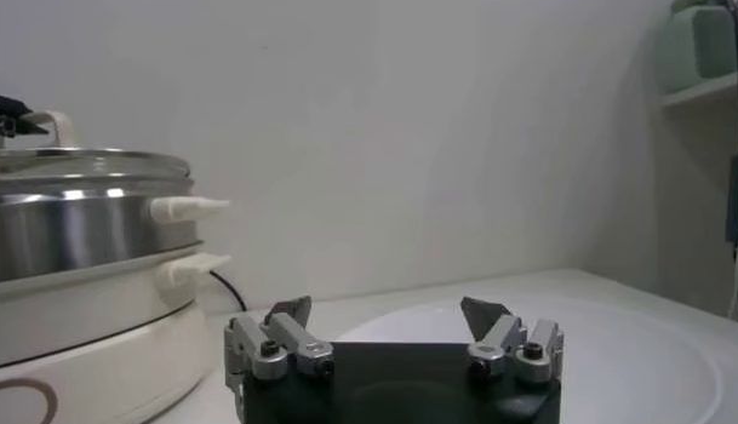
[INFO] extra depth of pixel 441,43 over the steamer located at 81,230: 15in.
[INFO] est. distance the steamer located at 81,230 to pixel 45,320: 3in.
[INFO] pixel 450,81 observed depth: 27in.
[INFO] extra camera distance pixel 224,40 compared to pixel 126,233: 14in.
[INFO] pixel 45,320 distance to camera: 11in.
